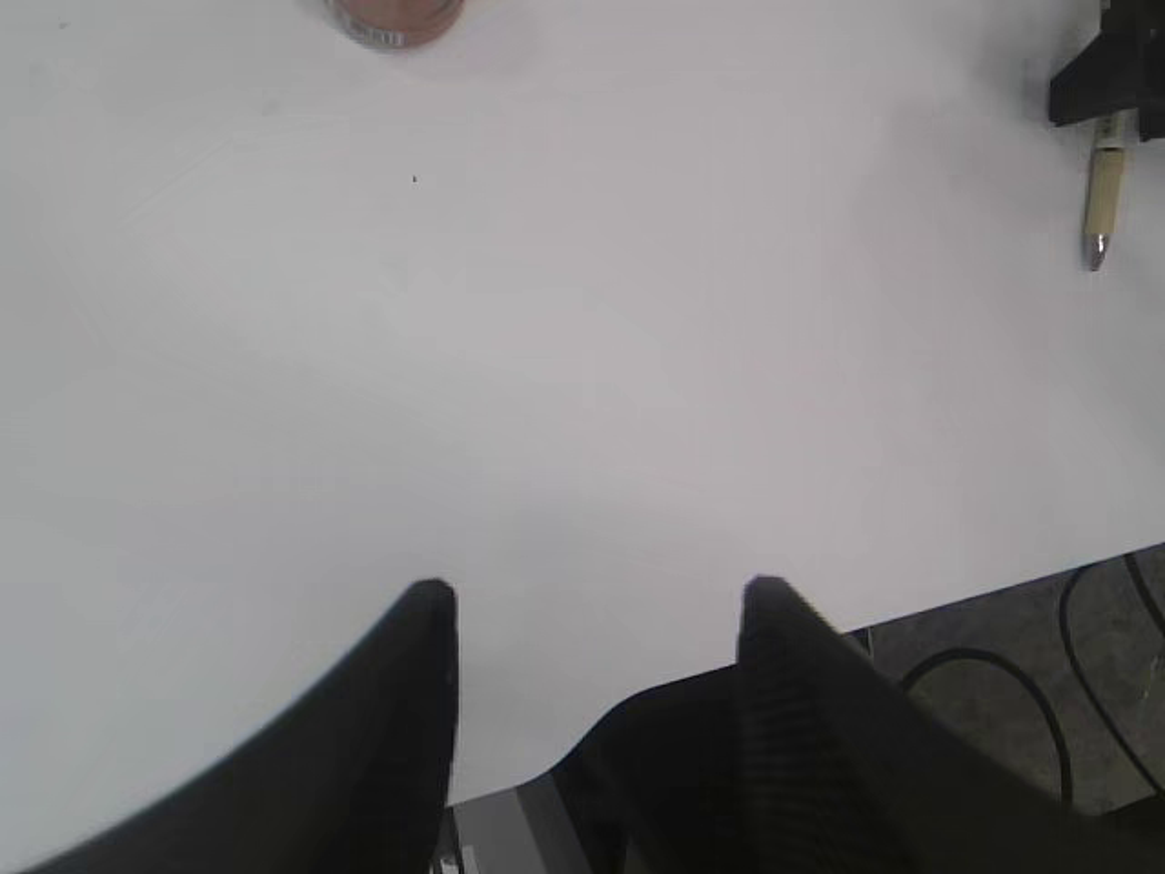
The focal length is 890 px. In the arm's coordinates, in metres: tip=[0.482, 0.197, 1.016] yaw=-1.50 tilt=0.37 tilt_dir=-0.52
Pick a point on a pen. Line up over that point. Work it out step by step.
Pen: pixel (1105, 173)
Spot straight below the gripper: (465, 447)
Offset right in the picture: about 0.288 m
Offset up in the picture: about 0.120 m
Picture right, in the arm's axes = (cos(yaw), sin(yaw)) = (cos(-1.50), sin(-1.50)) = (0.071, -0.997)
Picture up, in the arm's axes = (-sin(yaw), cos(yaw)) = (0.997, 0.071)
Move = offset right * picture right + offset up * picture up = 0.288 * (0.071, -0.997) + 0.120 * (0.997, 0.071) = (0.140, -0.279) m
Target = tip + move = (0.482, 0.197) + (0.140, -0.279) = (0.622, -0.082) m
Length of the move = sqrt(0.140^2 + (-0.279)^2) = 0.312 m
Lined up before moving (within 0.02 m)? 0.312 >= 0.02, so no
